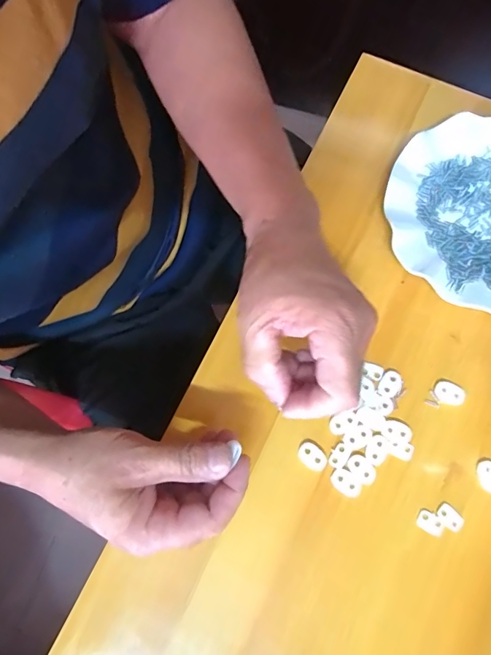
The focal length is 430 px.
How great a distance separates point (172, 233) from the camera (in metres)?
0.446

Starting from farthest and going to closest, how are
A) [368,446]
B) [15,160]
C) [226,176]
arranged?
[368,446] → [226,176] → [15,160]

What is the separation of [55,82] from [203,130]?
110 millimetres

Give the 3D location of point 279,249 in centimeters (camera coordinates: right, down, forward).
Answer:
(2.1, -4.7, 25.9)

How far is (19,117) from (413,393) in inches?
12.93

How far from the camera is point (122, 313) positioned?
428 millimetres

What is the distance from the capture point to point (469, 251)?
370 millimetres

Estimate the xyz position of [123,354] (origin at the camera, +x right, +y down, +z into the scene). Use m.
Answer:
(-0.122, 0.027, 0.423)

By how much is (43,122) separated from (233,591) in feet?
1.184

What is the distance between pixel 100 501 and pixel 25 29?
0.814 feet

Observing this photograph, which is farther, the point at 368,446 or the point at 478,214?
the point at 478,214

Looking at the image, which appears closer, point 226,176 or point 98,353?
point 226,176

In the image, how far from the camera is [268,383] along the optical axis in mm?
258

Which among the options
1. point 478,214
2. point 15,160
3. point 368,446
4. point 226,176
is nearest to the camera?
point 15,160

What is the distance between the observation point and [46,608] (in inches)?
27.65

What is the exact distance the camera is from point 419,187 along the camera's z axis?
0.384 metres

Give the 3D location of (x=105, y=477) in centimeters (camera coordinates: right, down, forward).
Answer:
(-8.2, 8.8, 24.7)

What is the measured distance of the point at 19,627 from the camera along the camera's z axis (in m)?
0.679

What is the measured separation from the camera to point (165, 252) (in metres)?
0.447

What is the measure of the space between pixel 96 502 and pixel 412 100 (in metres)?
0.427

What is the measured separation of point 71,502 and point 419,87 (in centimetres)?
45.2

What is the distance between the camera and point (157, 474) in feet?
0.849

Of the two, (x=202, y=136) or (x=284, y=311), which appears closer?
(x=284, y=311)
